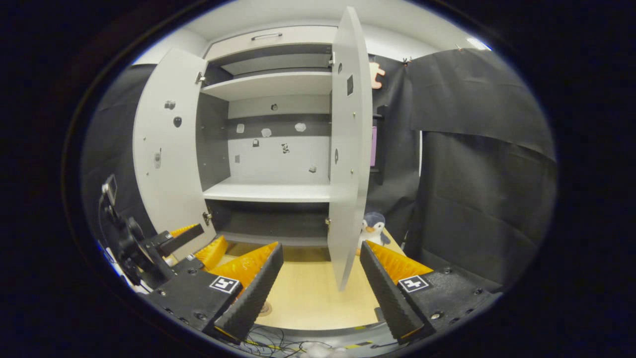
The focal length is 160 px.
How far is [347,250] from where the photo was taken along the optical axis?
293 mm

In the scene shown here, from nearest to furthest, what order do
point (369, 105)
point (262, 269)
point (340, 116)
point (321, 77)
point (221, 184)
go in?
1. point (262, 269)
2. point (369, 105)
3. point (340, 116)
4. point (321, 77)
5. point (221, 184)

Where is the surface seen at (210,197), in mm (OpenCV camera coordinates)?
(-402, 62, 495)

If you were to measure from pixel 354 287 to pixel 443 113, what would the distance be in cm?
108.7

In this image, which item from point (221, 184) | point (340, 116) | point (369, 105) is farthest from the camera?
point (221, 184)

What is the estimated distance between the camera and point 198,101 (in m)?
0.368

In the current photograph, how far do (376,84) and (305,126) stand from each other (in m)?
0.683

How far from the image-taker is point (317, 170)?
0.742m

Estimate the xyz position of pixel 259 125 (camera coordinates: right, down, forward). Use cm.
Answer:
(-27.4, -30.4, 65.8)

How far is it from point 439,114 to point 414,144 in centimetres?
35.4

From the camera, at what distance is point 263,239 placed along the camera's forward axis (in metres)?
0.624

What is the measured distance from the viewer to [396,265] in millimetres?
92

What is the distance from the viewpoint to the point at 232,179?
69.8cm

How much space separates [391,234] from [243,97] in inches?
59.11

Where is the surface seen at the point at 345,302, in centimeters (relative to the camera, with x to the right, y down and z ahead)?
(9.2, 46.7, 39.5)

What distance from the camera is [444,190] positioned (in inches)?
27.78

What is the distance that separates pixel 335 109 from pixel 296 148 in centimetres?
36.6

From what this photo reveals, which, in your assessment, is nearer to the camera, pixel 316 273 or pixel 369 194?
pixel 316 273

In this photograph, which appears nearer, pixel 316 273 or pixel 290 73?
pixel 290 73

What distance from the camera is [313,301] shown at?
15.84 inches

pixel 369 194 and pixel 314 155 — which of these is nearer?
pixel 314 155

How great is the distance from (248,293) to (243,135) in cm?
75.6

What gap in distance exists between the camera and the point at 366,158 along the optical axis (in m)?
0.213
